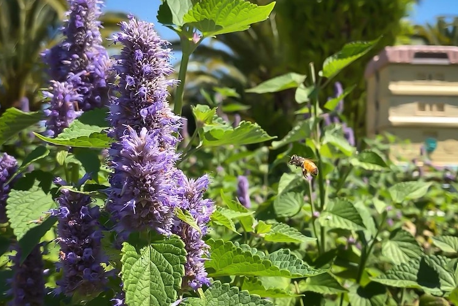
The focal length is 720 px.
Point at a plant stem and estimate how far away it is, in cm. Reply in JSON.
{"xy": [182, 74], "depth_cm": 37.0}
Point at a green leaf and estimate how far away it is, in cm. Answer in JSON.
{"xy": [254, 262], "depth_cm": 33.3}
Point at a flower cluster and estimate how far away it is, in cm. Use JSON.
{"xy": [151, 149], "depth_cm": 31.3}
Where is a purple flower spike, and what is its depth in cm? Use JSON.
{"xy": [81, 51], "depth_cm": 41.9}
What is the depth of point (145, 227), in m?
0.319
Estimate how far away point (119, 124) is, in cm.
33.2
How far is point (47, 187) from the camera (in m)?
0.403
